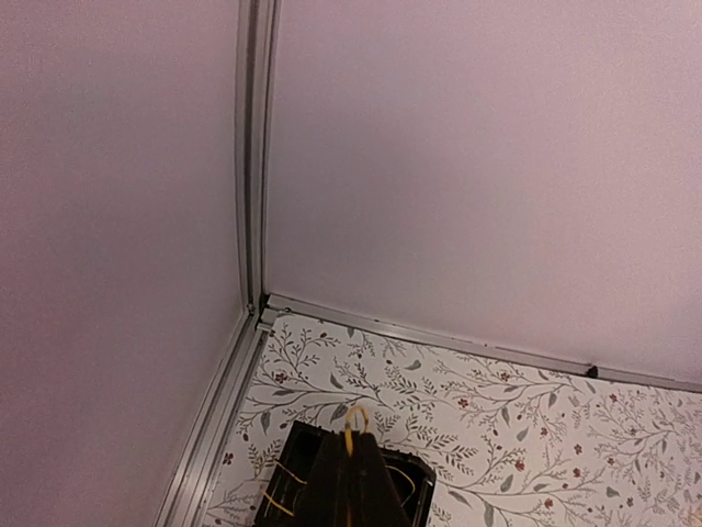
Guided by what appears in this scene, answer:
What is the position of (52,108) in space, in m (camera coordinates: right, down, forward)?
(-0.143, -0.073, 0.132)

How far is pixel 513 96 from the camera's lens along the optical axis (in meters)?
0.32

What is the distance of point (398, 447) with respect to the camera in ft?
1.43

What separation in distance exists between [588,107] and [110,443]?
54.5 centimetres

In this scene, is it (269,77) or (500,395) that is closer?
(269,77)

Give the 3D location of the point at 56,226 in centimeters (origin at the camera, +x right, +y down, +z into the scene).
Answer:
(-15.6, -1.7, 15.9)

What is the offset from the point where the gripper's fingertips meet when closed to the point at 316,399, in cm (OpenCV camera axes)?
(-4.1, 13.4, 37.6)

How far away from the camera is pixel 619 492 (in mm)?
397

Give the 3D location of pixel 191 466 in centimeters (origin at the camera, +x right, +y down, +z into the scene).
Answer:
(-20.5, 27.2, 41.0)

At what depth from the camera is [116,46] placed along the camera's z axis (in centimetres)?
16.0

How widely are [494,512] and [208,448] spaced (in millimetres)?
380

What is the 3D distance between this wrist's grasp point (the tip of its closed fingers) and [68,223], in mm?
187

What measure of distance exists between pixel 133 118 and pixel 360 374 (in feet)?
1.39

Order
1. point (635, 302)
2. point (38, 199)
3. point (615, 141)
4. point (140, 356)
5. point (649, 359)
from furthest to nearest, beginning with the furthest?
point (649, 359) → point (635, 302) → point (615, 141) → point (140, 356) → point (38, 199)

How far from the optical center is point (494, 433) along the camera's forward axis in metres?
0.46

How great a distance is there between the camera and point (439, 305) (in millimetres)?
542

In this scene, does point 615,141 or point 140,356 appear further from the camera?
point 615,141

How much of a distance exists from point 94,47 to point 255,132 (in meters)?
0.24

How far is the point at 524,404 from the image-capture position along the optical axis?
501 millimetres

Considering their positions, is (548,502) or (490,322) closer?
(548,502)

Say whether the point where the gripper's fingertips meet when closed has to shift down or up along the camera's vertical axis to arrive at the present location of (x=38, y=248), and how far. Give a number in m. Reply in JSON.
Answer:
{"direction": "up", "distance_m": 0.057}

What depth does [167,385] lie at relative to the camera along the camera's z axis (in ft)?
1.15

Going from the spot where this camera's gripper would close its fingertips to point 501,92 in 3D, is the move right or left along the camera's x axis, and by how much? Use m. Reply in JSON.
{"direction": "right", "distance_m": 0.151}

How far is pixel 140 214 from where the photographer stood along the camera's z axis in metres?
0.24

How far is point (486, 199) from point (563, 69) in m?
0.17

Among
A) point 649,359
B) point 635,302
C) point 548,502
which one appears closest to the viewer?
point 548,502

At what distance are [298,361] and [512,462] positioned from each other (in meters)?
0.34
